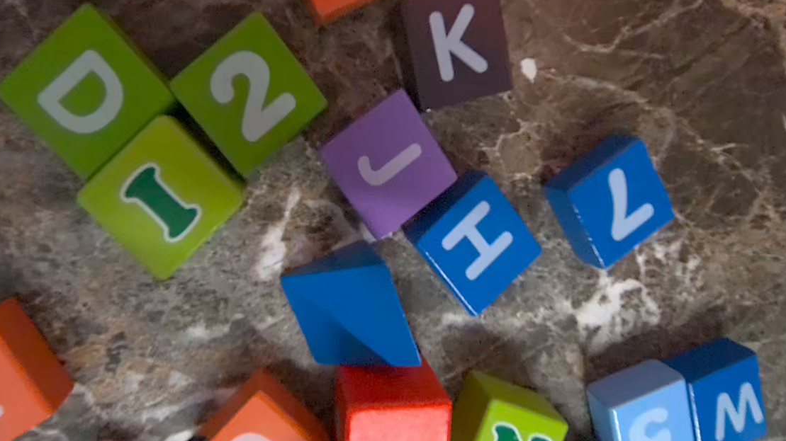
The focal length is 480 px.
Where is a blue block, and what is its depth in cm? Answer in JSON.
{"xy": [607, 198], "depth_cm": 14.9}
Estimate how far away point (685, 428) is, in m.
0.164
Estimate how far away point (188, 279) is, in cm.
14.1
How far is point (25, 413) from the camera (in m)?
0.122
